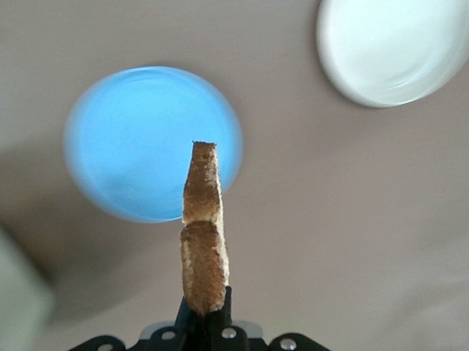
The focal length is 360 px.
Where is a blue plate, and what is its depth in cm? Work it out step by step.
Pixel: (132, 129)
Endpoints: (78, 185), (225, 99)
Size in pixels = √((225 − 78)² + (185 − 99)²) = 170 px
Real size ≈ 22.2 cm
Depth = focal length × real size ÷ size in pixels = 360 × 22.2 ÷ 170 = 47.0 cm
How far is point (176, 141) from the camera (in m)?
0.456
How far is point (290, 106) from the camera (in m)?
0.469
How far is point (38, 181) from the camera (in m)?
0.457
